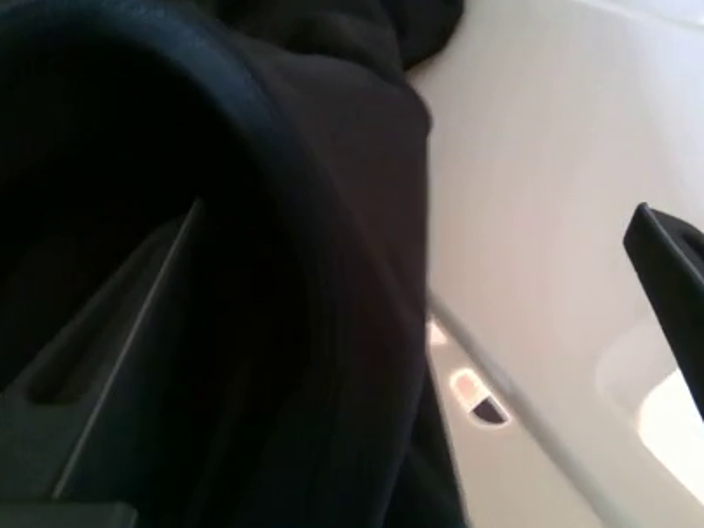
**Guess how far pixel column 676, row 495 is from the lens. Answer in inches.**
5.5

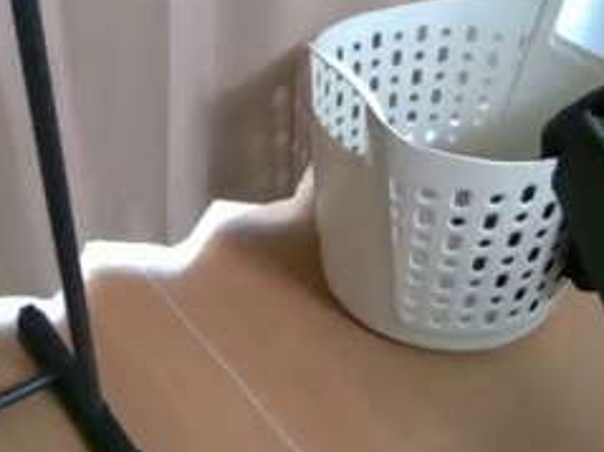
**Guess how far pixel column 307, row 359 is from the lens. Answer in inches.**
41.6

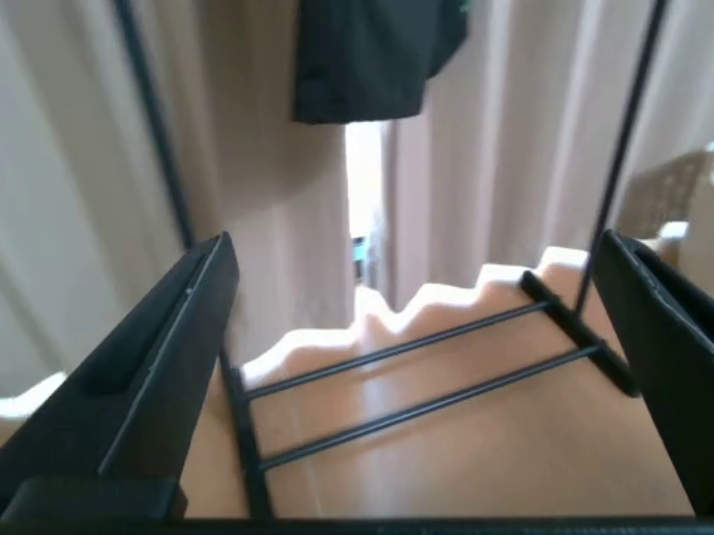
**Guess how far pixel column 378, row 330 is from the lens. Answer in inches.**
44.6

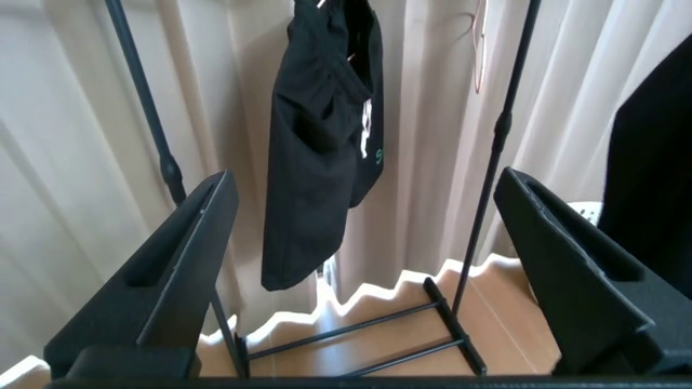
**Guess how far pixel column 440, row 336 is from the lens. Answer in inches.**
49.7

